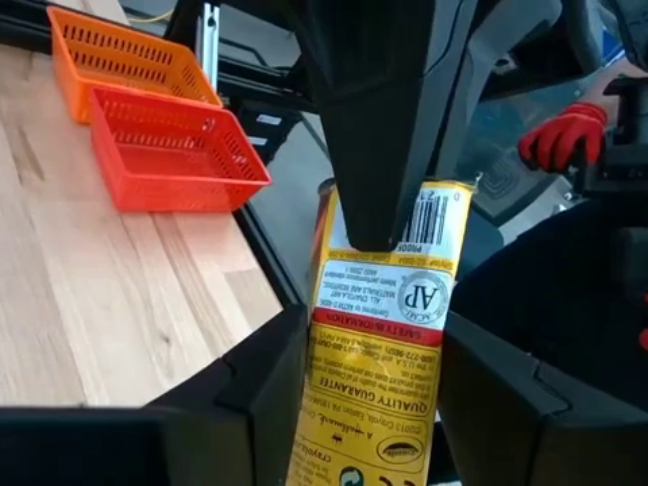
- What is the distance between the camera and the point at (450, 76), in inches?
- 3.8 in
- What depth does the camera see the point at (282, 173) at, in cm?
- 230.4 cm
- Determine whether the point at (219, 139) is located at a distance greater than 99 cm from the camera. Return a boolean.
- false
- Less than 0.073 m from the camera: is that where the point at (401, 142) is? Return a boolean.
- false
